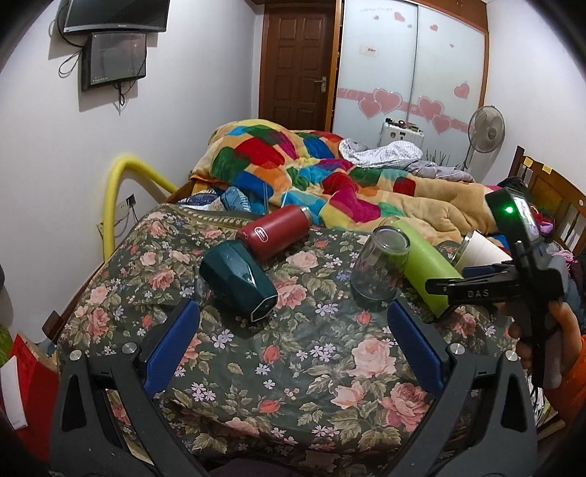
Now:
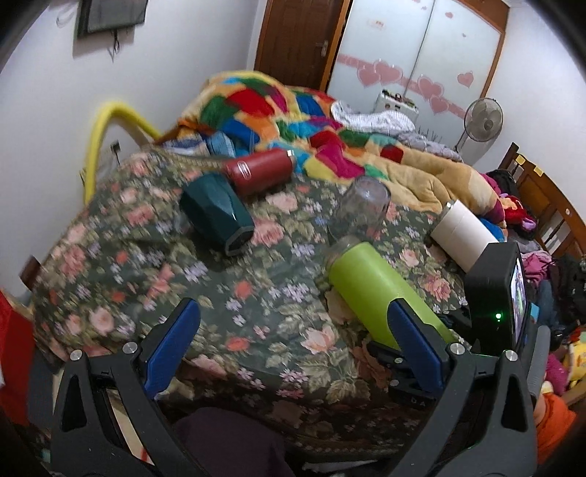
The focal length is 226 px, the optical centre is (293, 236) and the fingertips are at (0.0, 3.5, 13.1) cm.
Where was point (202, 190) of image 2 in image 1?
[222, 260]
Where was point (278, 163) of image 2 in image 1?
[294, 221]
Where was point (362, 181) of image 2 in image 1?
[380, 233]
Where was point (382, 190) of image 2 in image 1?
[401, 240]
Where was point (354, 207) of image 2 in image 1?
[375, 260]
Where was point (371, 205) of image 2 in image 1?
[391, 256]
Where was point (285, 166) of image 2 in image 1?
[302, 223]
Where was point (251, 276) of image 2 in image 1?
[278, 340]
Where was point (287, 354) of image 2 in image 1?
[318, 412]
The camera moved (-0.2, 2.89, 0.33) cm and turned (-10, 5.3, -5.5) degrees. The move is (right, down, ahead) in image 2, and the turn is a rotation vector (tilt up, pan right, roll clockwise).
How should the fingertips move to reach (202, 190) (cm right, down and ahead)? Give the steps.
Same point in image 1: (222, 260)
Lens distortion: too large to triangulate
Estimated depth ~ 24.2 cm
Right of the camera ~ -10.5 cm
Down from the camera ~ -5.3 cm
From the fingertips = (right, down, depth) - fingertips = (-10.5, -5.3, 24.2) - (0.0, 3.5, 13.1) = (-10.5, -8.8, 11.1) cm
Between the fingers? no
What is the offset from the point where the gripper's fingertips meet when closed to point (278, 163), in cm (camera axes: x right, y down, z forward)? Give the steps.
Same point in image 1: (294, 221)
Lens distortion: too large to triangulate
Estimated depth ~ 33.6 cm
Right of the camera ~ -2.4 cm
Down from the camera ~ -11.2 cm
From the fingertips = (right, down, depth) - fingertips = (-2.4, -11.2, 33.6) - (0.0, 3.5, 13.1) = (-2.4, -14.7, 20.5) cm
Between the fingers? no
